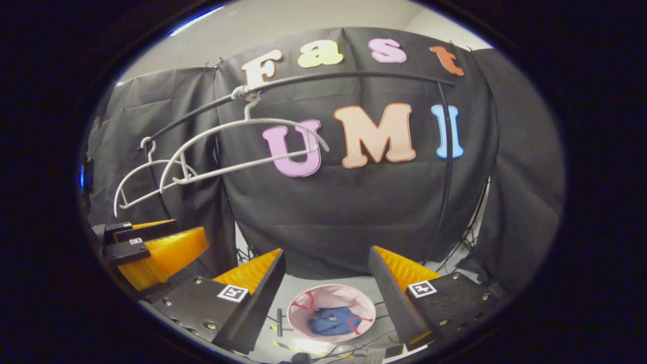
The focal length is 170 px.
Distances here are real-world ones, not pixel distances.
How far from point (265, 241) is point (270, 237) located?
0.08 metres

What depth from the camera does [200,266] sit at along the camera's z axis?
0.66 metres

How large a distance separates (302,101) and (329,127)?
0.652 feet

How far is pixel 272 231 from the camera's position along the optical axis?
36.51 inches

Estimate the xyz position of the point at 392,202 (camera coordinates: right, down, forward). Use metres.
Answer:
(0.341, 0.097, 0.763)

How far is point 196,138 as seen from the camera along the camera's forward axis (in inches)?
7.52

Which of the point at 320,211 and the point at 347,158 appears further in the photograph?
the point at 320,211

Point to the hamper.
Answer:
(328,293)

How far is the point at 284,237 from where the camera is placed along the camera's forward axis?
92.8 cm

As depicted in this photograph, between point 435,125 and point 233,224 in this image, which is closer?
point 435,125

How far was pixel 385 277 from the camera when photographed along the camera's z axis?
97mm

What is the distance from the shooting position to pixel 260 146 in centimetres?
78.0

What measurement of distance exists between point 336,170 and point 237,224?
805mm

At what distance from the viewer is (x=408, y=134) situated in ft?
2.04

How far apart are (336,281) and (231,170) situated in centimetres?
133.6

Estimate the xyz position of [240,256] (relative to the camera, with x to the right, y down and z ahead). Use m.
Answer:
(-0.711, 0.673, 1.101)

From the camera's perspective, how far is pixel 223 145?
31.72 inches

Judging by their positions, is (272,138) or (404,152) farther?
(272,138)
